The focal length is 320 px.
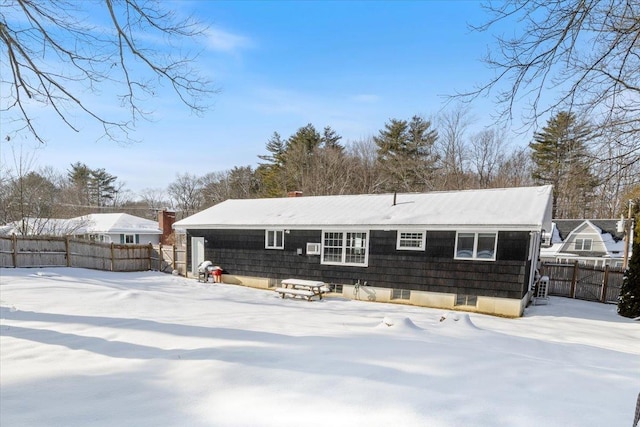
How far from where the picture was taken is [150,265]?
1709 centimetres

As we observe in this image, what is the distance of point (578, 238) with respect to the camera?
23.6 meters

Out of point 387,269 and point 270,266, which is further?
point 270,266

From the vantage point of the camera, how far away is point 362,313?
919cm

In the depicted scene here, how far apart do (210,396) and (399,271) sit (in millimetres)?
9174

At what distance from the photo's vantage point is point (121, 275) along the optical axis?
14727mm

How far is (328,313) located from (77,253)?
523 inches

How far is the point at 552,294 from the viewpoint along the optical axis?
12.9m

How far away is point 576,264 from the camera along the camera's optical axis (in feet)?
40.1

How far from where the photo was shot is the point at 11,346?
479 cm

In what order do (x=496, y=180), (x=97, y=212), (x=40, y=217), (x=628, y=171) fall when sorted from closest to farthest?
(x=628, y=171) → (x=40, y=217) → (x=496, y=180) → (x=97, y=212)

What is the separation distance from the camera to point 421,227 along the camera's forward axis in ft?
34.9

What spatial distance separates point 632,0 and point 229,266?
1392 centimetres

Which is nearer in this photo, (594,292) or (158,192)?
(594,292)

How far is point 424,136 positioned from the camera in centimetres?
2764

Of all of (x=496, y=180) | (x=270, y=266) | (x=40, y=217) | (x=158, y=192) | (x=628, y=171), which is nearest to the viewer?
(x=628, y=171)

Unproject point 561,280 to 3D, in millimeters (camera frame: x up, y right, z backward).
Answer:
(-2649, 9550, -12742)

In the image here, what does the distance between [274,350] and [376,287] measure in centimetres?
802

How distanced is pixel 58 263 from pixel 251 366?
15804mm

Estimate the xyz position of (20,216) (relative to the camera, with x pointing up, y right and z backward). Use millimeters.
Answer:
(-170, -16977, -18266)

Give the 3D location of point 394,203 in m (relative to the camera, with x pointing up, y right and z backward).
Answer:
(0.40, 2.97, -12.85)

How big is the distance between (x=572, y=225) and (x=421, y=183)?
11367mm

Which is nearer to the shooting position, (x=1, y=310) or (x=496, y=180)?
(x=1, y=310)
